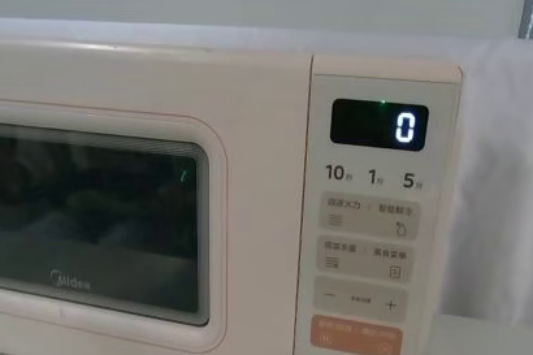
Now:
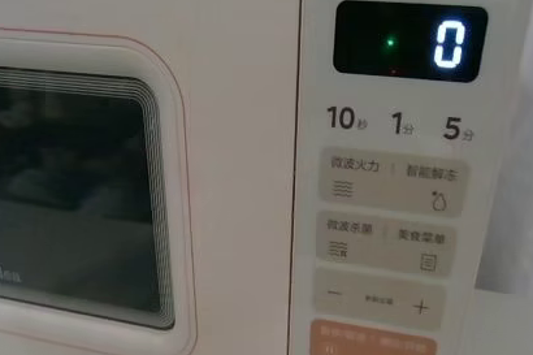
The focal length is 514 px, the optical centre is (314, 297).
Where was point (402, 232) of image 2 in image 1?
[377, 250]
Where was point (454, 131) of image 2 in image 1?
[410, 183]
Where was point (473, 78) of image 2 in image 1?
[421, 149]
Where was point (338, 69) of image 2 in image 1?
[333, 141]
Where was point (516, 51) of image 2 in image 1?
[447, 132]
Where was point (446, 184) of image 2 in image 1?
[405, 217]
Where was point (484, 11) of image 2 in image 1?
[426, 108]
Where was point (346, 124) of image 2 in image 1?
[338, 176]
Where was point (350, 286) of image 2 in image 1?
[340, 290]
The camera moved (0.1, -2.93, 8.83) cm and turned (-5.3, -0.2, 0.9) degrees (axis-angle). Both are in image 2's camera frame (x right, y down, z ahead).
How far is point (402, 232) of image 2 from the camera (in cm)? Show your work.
Match in image 1: (377, 250)
Lens distortion: small
Without the rotation = (377, 250) rotated by (5.3, 0.2, -0.9) degrees = (379, 200)
Parallax in y = 200 - 232 = -32 px
Pixels from centre = 200 - 297 = -97 px
Depth = (focal length * move down - pixels from centre * move ahead) / parallax = (514 * (-2.93) - (-97) * 8.83) / (-32) = (-1506.02 - (-856.51)) / (-32) = -649.51 / (-32) = 20.3 cm
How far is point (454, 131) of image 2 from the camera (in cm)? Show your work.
Match in image 1: (410, 183)
Lens distortion: small
Without the rotation = (410, 183) rotated by (5.3, 0.2, -0.9) degrees = (412, 130)
Parallax in x = 412 - 454 = -42 px
Pixels from centre = 412 - 314 = 98 px
Depth = (focal length * move right - pixels from centre * move ahead) / parallax = (514 * 0.1 - 98 * 8.83) / (-42) = (51.4 - 865.34) / (-42) = -813.94 / (-42) = 19.4 cm
